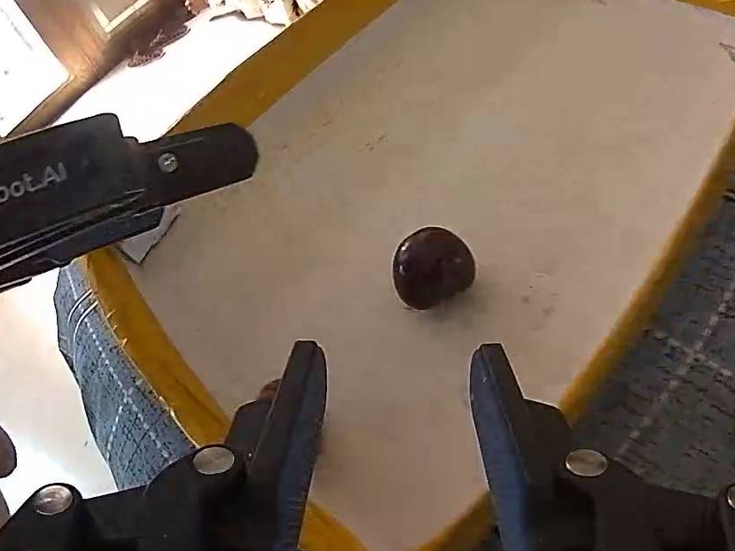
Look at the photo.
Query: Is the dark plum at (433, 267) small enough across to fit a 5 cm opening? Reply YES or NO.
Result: YES.
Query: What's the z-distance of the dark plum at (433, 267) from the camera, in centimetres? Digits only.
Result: 19
